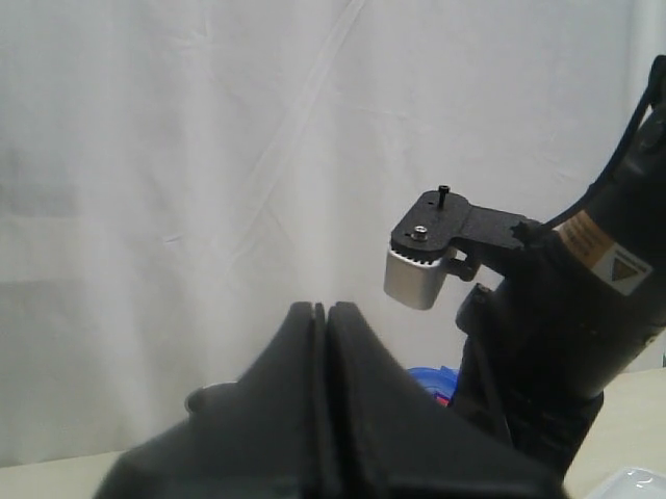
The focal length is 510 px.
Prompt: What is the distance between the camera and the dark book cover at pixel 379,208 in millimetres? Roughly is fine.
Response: No dark book cover in view, so I can't say.

Prompt: Which is the closer of the two, point 546,200 or point 372,66?
Response: Point 372,66, it seems.

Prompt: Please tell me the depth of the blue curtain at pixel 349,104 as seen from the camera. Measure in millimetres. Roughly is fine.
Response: This image doesn't seem to have a blue curtain in it.

Prompt: What is the distance between the camera and point 462,20 in millimetres? Roughly is fine.
Response: The depth is 659 mm.

Prompt: Tell me how far into the scene the white curtain at pixel 208,155 sits, measured from the camera. Measure in millimetres. Roughly is fine.
Response: It's 579 mm away.

